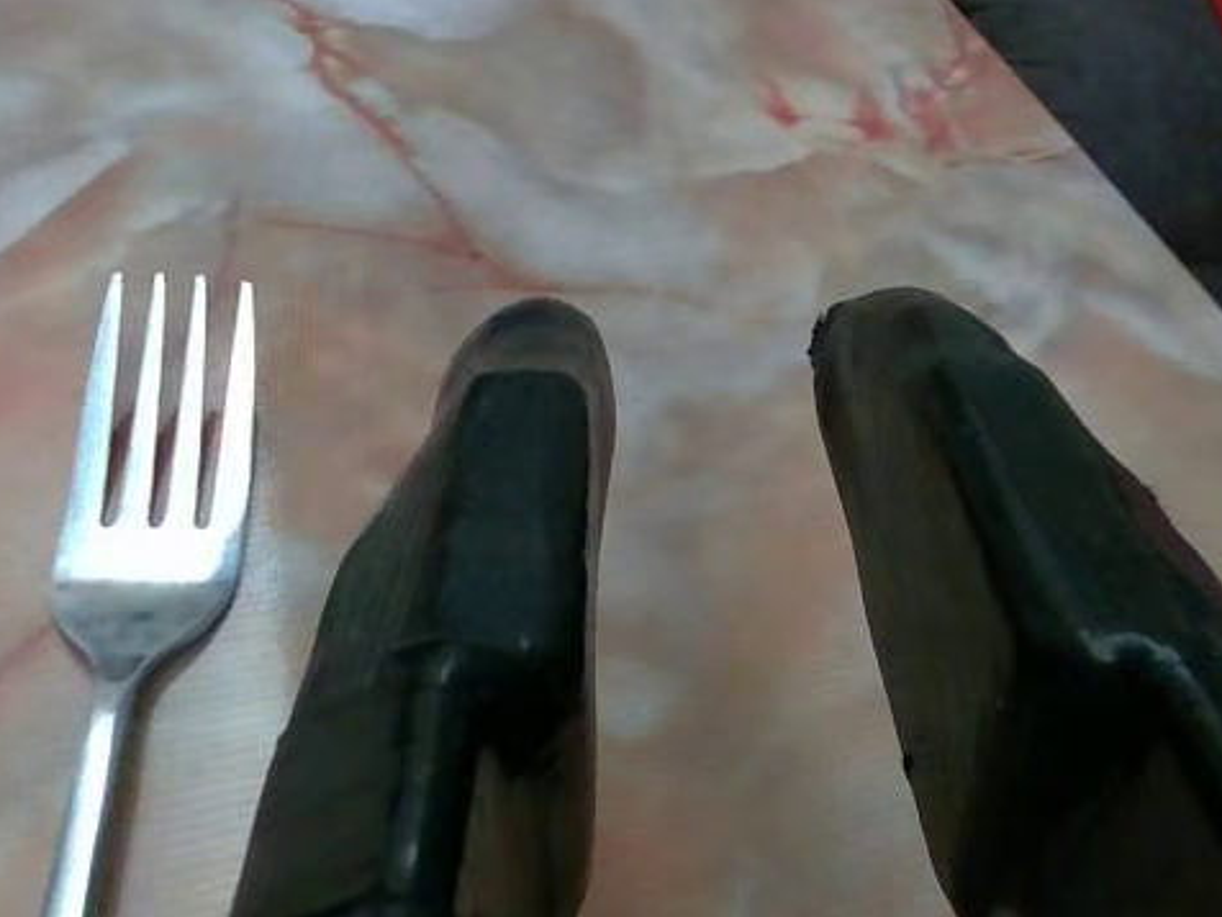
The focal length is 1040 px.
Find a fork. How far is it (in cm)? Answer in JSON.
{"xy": [142, 558], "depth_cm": 13.8}
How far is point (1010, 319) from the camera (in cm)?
21.3
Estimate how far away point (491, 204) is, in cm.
20.4
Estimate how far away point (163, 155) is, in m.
0.194
